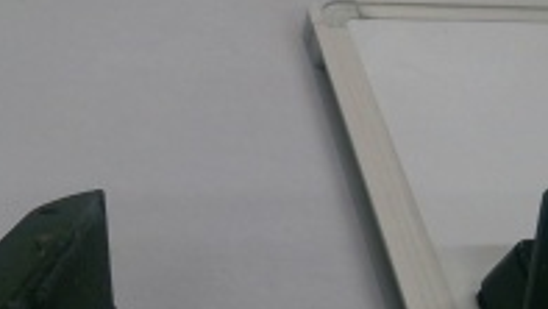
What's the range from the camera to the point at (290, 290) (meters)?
0.195 meters.
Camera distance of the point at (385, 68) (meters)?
0.270 meters.
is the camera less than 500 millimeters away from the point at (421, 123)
Yep.
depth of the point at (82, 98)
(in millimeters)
242 millimeters.
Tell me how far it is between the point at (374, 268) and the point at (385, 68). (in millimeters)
100 millimeters.
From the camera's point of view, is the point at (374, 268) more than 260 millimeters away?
Nope.
